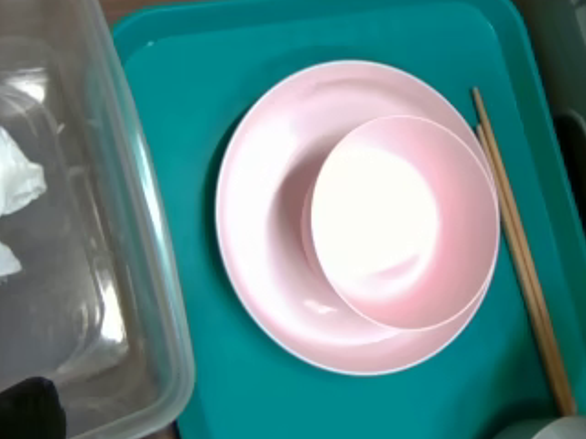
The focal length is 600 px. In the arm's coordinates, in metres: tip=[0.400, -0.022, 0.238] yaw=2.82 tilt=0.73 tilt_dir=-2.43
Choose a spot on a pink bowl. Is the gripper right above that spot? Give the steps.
Pink bowl: pixel (403, 196)
Where the gripper would land: (187, 342)
Offset right in the picture ≈ 0.145 m
Offset up in the picture ≈ 0.080 m
Picture right, in the arm's axes = (cos(yaw), sin(yaw)) = (cos(2.82), sin(2.82)) = (-0.949, 0.316)
Picture up, in the arm's axes = (-sin(yaw), cos(yaw)) = (-0.316, -0.949)
Move = offset right × picture right + offset up × picture up = 0.145 × (-0.949, 0.316) + 0.080 × (-0.316, -0.949) = (-0.163, -0.030) m
Target = tip + move = (0.400, -0.022) + (-0.163, -0.030) = (0.237, -0.052) m
Distance to move = √((-0.163)² + (-0.030)²) = 0.166 m
Lined up (within 0.02 m)? 0.166 ≥ 0.02, so no
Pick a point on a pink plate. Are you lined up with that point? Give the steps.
Pink plate: pixel (345, 92)
Where the gripper would land: (187, 342)
Offset right in the picture ≈ 0.102 m
Offset up in the picture ≈ 0.140 m
Picture right, in the arm's axes = (cos(yaw), sin(yaw)) = (cos(2.82), sin(2.82)) = (-0.949, 0.316)
Picture up, in the arm's axes = (-sin(yaw), cos(yaw)) = (-0.316, -0.949)
Move = offset right × picture right + offset up × picture up = 0.102 × (-0.949, 0.316) + 0.140 × (-0.316, -0.949) = (-0.141, -0.101) m
Target = tip + move = (0.400, -0.022) + (-0.141, -0.101) = (0.259, -0.123) m
Distance to move = √((-0.141)² + (-0.101)²) = 0.173 m
Lined up (within 0.02 m)? 0.173 ≥ 0.02, so no
